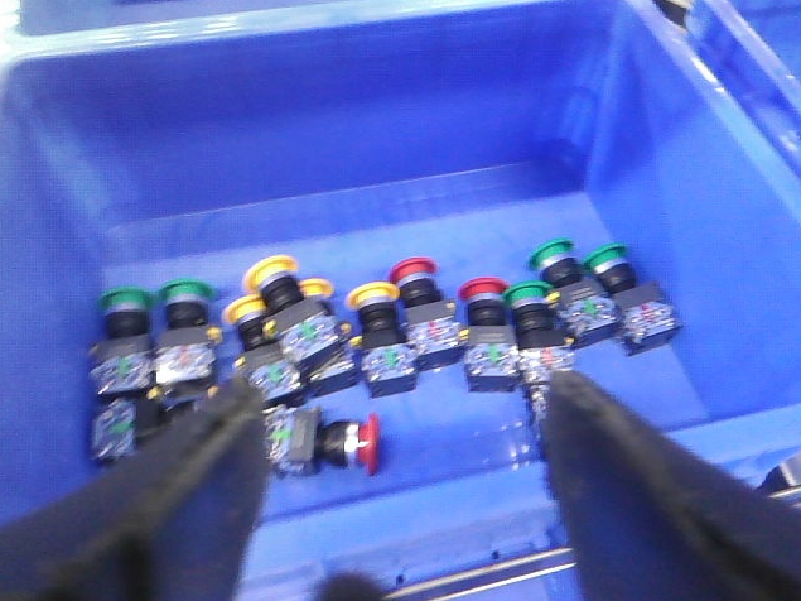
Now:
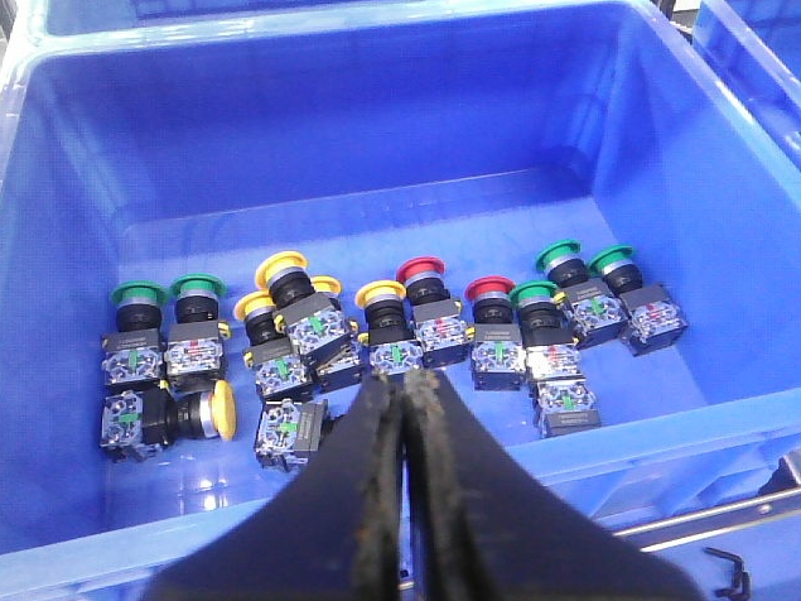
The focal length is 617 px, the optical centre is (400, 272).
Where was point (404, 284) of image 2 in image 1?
[396, 285]
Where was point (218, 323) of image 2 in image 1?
[209, 328]
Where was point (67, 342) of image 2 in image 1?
[52, 355]
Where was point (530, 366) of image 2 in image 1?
[523, 370]
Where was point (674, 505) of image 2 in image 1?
hidden
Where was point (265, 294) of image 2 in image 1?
[255, 298]
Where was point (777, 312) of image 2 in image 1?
[772, 315]
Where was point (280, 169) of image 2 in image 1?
[268, 168]
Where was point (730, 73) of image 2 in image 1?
[726, 68]
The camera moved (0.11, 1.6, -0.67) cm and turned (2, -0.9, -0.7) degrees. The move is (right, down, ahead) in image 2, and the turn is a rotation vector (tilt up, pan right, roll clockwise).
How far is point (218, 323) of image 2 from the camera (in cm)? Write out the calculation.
Same point in image 1: (209, 328)
Lens distortion: small
Without the rotation = (209, 328) rotated by (-2, 0.9, 0.7) degrees = (218, 347)
Disparity in y = 347 - 323 = 24 px
Pixels from centre = 347 - 272 = 75 px
Depth = (focal length * move down - pixels from centre * move ahead) / disparity = (617 * 1.6 - 75 * (-0.67)) / 24 = (987.2 - (-50.25)) / 24 = 1037.45 / 24 = 43.2 cm
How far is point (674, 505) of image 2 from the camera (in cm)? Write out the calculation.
Same point in image 1: hidden, so can't triangulate
Depth ≈ 36.3 cm
